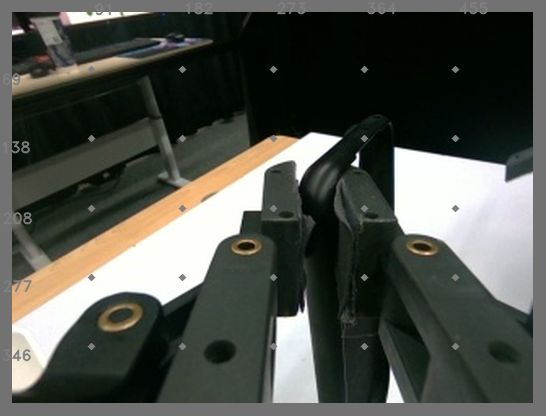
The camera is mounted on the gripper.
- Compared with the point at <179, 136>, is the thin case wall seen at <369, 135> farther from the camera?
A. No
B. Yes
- A
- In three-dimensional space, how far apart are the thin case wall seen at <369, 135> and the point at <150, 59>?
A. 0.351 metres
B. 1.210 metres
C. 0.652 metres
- B
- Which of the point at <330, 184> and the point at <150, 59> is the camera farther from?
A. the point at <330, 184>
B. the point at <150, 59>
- B
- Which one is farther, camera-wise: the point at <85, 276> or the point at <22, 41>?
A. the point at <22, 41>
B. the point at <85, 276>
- A
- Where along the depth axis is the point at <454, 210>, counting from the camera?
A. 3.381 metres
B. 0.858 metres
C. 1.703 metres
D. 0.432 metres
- D
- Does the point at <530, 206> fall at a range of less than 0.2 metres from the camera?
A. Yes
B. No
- B
